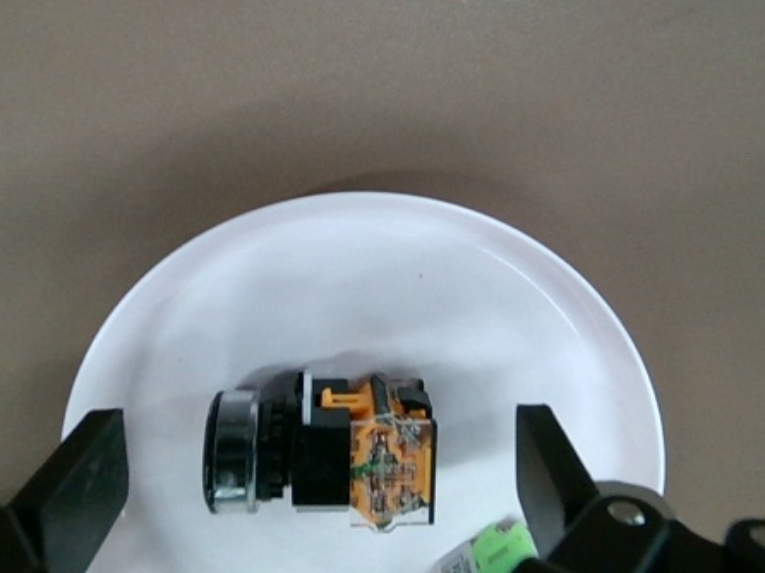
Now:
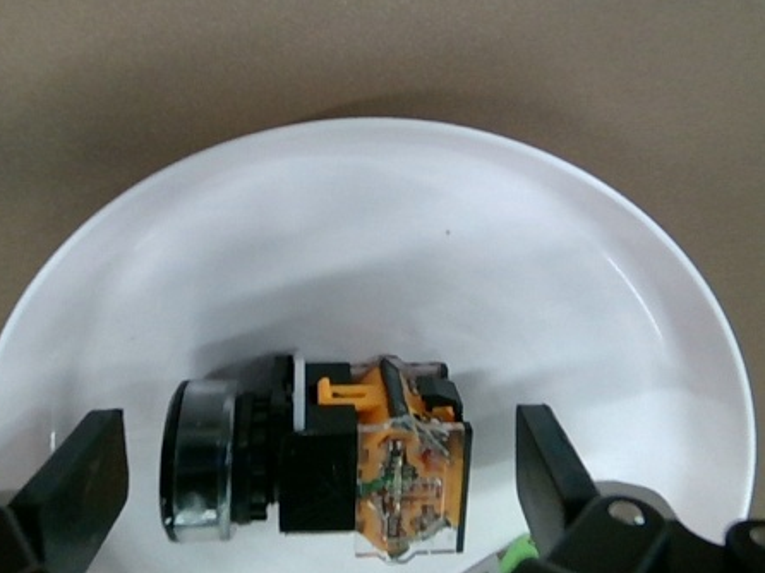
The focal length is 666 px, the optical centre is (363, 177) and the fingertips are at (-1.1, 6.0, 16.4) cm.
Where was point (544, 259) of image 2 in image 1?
[496, 297]
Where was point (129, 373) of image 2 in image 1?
[178, 385]
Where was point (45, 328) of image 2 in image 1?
[116, 353]
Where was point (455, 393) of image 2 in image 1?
[427, 400]
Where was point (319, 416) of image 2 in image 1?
[322, 415]
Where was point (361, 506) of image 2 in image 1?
[354, 485]
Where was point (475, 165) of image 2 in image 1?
[442, 225]
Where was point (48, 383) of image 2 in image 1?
[118, 394]
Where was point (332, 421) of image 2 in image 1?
[331, 419]
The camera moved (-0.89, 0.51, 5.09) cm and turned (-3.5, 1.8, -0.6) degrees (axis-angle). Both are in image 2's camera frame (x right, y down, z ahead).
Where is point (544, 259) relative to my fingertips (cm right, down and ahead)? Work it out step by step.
Same point in image 1: (496, 297)
Lens distortion: small
Without the rotation = (496, 297) rotated by (3.5, -1.8, 0.6) degrees = (472, 256)
Shift in x = 472 - 544 = -72 px
Pixels from centre = 472 - 363 = 109 px
Depth = (focal length * move right - pixels from centre * move ahead) / shift = (666 * (-0.89) - 109 * 5.09) / (-72) = (-592.74 - 554.81) / (-72) = -1147.55 / (-72) = 15.9 cm
Right of the camera = (x - centre x) * depth / focal length = (544 - 363) * 15.9 / 666 = 4.3 cm
Down from the camera = (y - centre y) * depth / focal length = (259 - 177) * 15.9 / 666 = 2.0 cm
Offset = (right, down, depth) - fingertips = (4.3, 2.0, 15.9) - (-1.1, 6.0, 16.4) = (5.4, -4.0, -0.5) cm
Would the fingertips close on that exact spot? no
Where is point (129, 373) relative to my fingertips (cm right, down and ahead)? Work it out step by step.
Same point in image 1: (178, 385)
Lens distortion: small
Without the rotation = (178, 385) rotated by (3.5, -1.8, 0.6) degrees = (157, 341)
Shift in y = 341 - 373 = -32 px
Pixels from centre = 341 - 177 = 164 px
Depth = (focal length * move down - pixels from centre * move ahead) / shift = (666 * 0.51 - 164 * 5.09) / (-32) = (339.66 - 834.76) / (-32) = -495.1 / (-32) = 15.5 cm
Right of the camera = (x - centre x) * depth / focal length = (129 - 363) * 15.5 / 666 = -5.4 cm
Down from the camera = (y - centre y) * depth / focal length = (373 - 177) * 15.5 / 666 = 4.6 cm
Offset = (right, down, depth) - fingertips = (-5.4, 4.6, 15.5) - (-1.1, 6.0, 16.4) = (-4.3, -1.4, -0.9) cm
Would the fingertips close on that exact spot? maybe
